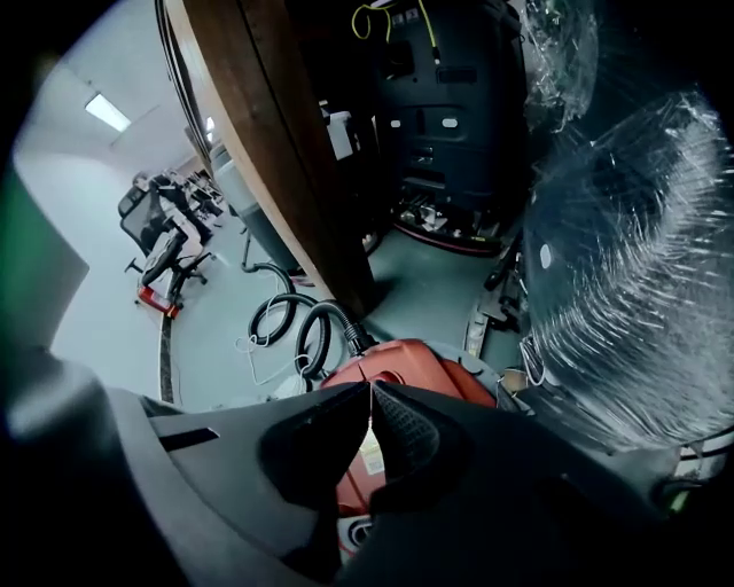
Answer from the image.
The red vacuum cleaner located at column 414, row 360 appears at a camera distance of 17 cm.
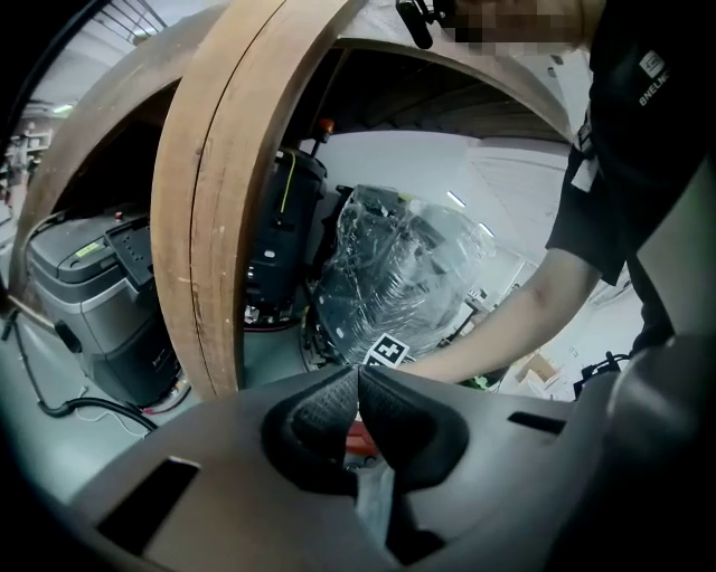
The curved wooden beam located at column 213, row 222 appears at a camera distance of 19 cm.
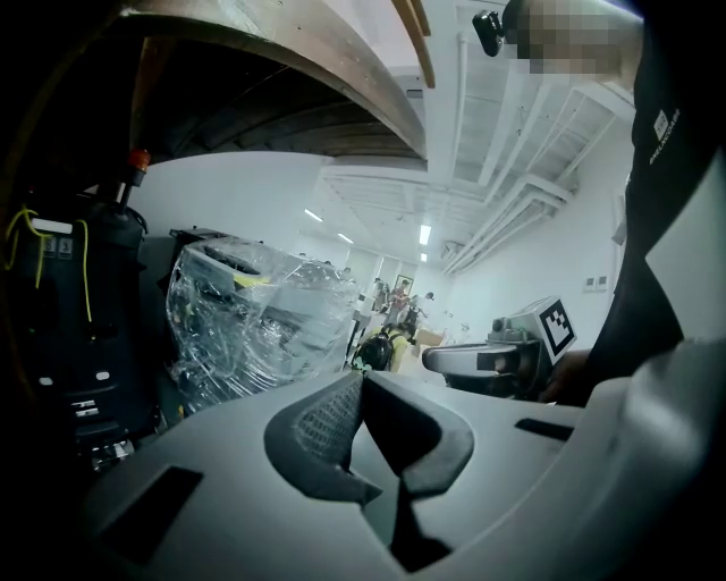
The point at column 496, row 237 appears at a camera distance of 220 cm.
